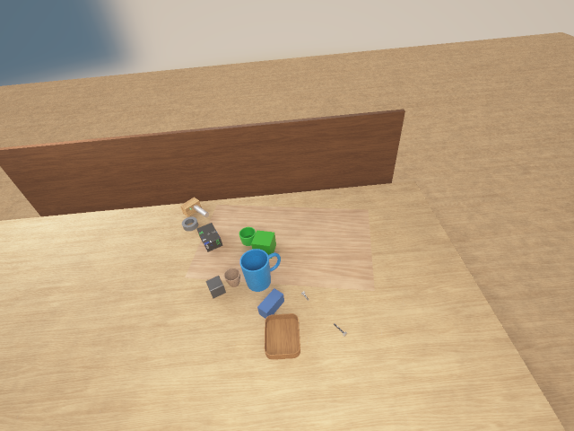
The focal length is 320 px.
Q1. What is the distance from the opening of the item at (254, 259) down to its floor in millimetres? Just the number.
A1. 93

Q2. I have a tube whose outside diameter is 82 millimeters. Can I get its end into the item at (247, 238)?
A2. No

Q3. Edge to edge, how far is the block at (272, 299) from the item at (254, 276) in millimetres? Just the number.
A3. 33

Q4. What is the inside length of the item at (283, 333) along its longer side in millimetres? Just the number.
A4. 101

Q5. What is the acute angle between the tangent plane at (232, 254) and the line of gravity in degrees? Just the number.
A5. 90

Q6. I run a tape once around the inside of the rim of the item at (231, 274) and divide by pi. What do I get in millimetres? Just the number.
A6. 41

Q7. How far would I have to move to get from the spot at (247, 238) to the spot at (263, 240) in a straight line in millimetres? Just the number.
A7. 64

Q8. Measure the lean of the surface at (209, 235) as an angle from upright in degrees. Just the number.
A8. 90

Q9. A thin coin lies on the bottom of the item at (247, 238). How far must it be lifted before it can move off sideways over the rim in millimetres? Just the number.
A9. 34

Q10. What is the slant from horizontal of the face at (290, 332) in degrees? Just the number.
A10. 0

